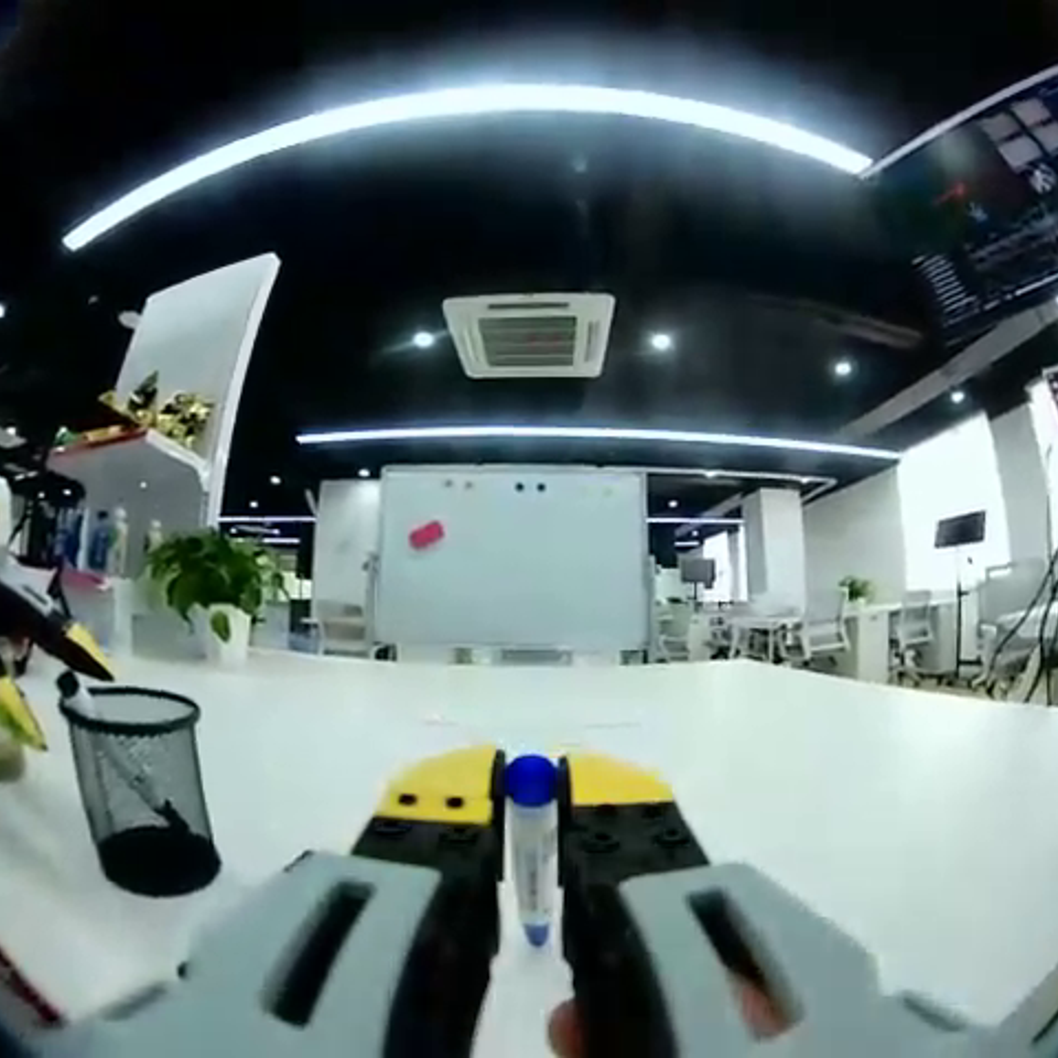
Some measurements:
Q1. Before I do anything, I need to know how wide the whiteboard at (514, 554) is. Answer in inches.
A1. ~23.3 inches

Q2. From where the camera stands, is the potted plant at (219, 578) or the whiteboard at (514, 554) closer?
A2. The potted plant

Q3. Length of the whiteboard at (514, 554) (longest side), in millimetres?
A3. ~895 millimetres

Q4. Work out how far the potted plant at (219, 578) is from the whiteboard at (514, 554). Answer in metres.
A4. ~0.895 metres

